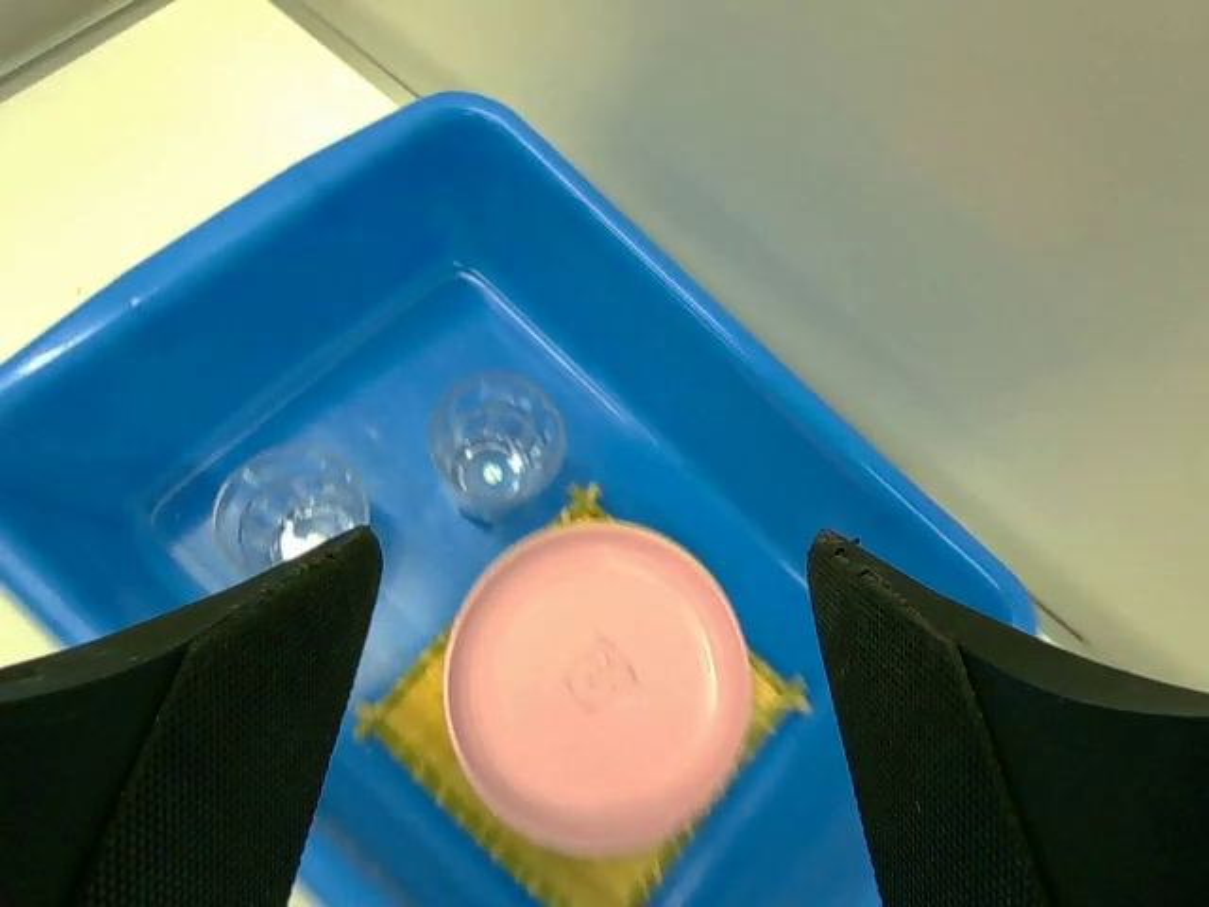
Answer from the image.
[request] With the gripper opened to 3.7 inches, will the pink plate at (597,675) fit between the fingers? Write 1 for yes and 0 for no.
[reply] 0
[request] Work out how far the pink plate at (597,675) is from the camera's viewpoint. [inches]
[reply] Approximately 19.5 inches
